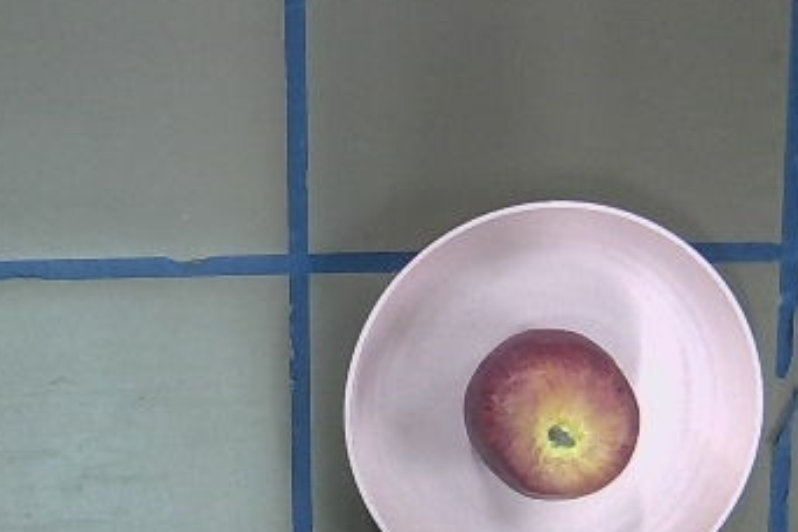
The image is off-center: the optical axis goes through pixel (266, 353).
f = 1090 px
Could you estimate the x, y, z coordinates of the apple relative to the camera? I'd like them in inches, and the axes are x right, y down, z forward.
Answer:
[4.8, 0.8, 18.3]
